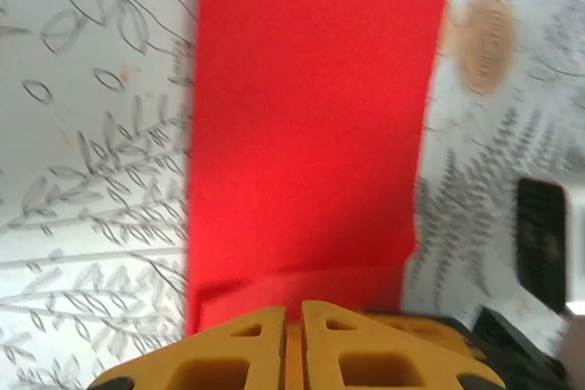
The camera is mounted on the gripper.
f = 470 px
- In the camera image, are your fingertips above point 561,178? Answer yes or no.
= No.
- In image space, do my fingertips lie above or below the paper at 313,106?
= Below.
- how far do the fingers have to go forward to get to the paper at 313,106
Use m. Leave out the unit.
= 0.067
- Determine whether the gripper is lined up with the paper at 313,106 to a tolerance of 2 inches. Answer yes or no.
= Yes.
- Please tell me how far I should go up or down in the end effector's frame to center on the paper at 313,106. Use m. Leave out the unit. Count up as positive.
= 0.023
